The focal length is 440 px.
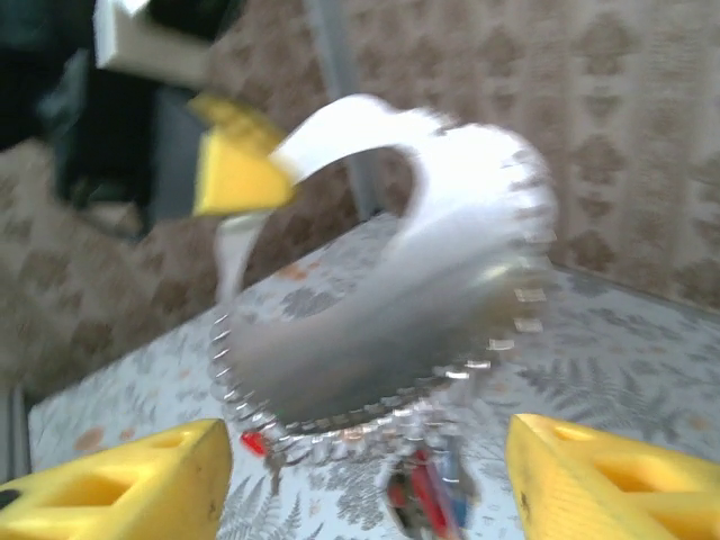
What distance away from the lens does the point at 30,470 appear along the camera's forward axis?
547 millimetres

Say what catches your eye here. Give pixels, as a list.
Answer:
- blurred keyring (429, 493)

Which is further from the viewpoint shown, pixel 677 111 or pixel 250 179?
pixel 677 111

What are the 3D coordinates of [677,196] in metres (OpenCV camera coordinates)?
(0.363, -0.085, 0.502)

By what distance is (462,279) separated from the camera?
5.93 inches

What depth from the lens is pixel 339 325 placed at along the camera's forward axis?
0.183 metres

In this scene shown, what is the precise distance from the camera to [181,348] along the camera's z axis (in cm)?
69.2

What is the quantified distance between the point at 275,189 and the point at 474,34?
21.80 inches

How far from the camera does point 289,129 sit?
2.788ft

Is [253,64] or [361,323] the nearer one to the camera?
[361,323]

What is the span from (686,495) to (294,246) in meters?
0.898

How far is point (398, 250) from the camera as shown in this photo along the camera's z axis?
0.163 metres

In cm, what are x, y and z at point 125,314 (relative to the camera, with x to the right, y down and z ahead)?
(-41.9, 7.9, 76.8)

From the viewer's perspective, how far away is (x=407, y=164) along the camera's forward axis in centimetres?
86.5

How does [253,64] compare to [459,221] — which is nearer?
[459,221]

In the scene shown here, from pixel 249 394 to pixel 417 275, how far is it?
0.365 ft

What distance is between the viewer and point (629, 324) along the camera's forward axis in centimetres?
52.7

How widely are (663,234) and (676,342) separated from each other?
134mm
